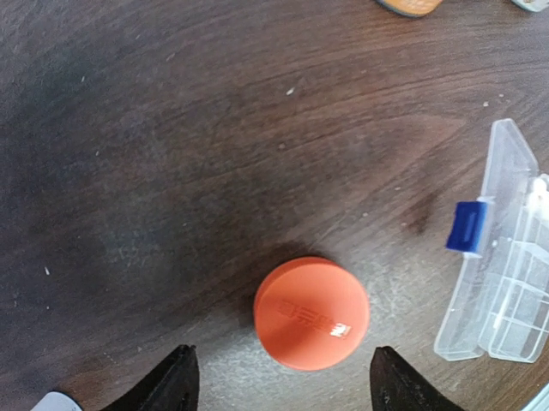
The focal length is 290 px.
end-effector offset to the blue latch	Right 8.5 cm, up 2.7 cm, forward 4.1 cm
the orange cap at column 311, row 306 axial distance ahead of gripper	2.8 cm
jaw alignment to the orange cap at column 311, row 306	Right 1.1 cm, up 0.3 cm
